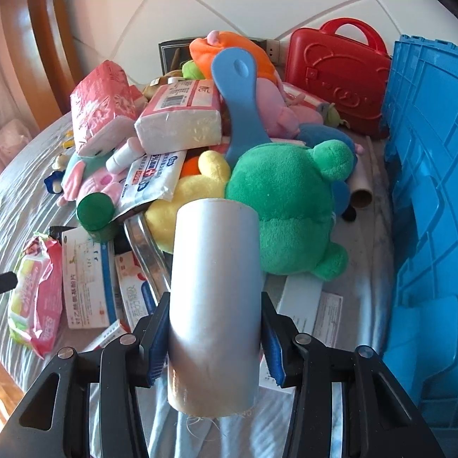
need width of the white roll
Answer in millimeters. A rough figure will do. Return JSON. Answer: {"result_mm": 42}
what is distance of the white roll to the camera
Answer in millimeters. A rough figure will do. Return JSON. Answer: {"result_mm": 88}
farther from camera: the red case or the green frog plush? Return JSON. Answer: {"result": "red case"}
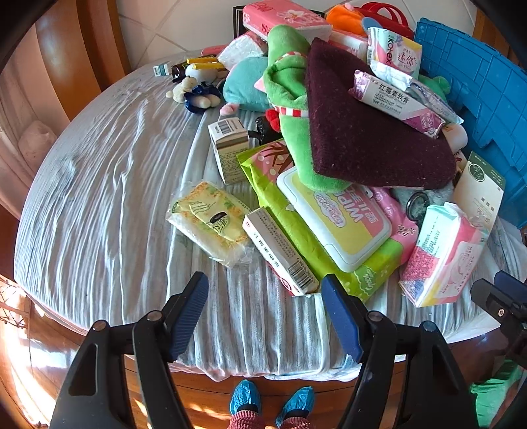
need width of the slim white barcode box
Answer in millimeters. A rough figure will do. Return JSON. Answer: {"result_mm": 22}
what is distance of the yellow tissue pack to the camera
Answer in millimeters. A rough figure will do. Return JSON. Answer: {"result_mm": 162}
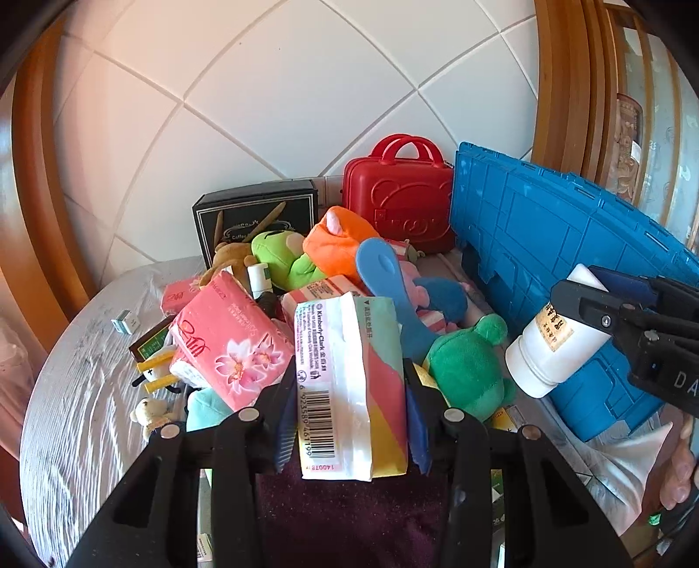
need width of the tissue pack
Answer in millimeters. A rough figure will do. Return JSON. Answer: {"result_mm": 40}
what is distance of the tissue pack to the camera
Answer in millimeters. A rough figure will do. Return JSON. Answer: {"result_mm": 89}
